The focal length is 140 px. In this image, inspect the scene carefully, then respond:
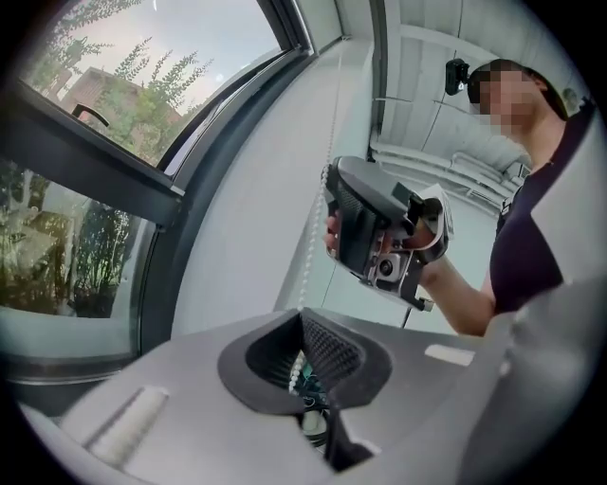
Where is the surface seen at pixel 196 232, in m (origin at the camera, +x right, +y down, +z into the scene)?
(-0.220, -0.015, 0.269)

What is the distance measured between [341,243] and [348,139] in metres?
0.292

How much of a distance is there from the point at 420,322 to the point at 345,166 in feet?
6.264

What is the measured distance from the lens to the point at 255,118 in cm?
29.9

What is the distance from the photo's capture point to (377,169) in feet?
0.359

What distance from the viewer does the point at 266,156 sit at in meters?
0.261

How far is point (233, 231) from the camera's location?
240 millimetres

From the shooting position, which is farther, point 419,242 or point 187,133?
point 187,133

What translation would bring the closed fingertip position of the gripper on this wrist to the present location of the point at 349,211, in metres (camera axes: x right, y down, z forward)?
(0.046, -0.083, 0.038)

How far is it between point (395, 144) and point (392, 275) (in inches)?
87.46

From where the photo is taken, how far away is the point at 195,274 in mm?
250

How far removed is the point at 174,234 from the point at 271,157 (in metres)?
0.257

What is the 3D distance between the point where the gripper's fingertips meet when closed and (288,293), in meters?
0.107

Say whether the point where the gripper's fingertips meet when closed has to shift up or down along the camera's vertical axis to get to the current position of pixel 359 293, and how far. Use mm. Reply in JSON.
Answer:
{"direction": "down", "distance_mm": 491}

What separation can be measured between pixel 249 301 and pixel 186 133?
0.524 meters

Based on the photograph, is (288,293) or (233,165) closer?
(288,293)

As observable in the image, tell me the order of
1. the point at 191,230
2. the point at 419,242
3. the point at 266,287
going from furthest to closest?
the point at 191,230, the point at 266,287, the point at 419,242

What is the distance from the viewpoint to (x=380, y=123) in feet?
4.353

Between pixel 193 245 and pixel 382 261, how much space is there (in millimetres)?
344

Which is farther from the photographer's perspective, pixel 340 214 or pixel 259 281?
pixel 259 281

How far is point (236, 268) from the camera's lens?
219 mm

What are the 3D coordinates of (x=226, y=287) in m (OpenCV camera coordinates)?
(-0.122, 0.081, 0.218)

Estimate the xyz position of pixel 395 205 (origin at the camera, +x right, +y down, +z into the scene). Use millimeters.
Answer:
(84, -30, 109)

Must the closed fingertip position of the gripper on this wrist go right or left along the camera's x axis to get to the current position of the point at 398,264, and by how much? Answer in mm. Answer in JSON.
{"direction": "right", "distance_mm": 90}

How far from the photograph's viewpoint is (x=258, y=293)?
0.644ft

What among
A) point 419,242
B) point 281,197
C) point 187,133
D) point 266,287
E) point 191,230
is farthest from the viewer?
point 187,133

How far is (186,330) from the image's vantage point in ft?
0.757
